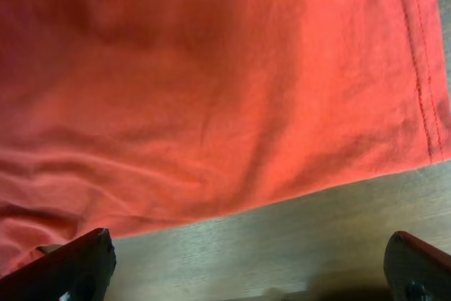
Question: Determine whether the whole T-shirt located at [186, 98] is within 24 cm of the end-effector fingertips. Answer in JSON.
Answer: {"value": true}

